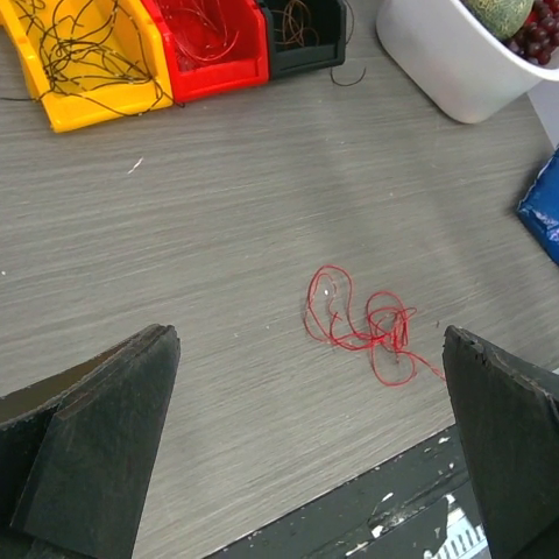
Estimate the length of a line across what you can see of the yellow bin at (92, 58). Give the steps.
True span ≈ 12.3 cm
Opposite edges: (22, 66), (159, 34)
Span in pixels = √((159 − 22)² + (66 − 34)²) = 141 px
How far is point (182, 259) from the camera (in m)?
0.456
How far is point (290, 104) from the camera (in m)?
0.571
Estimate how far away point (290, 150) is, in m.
0.549
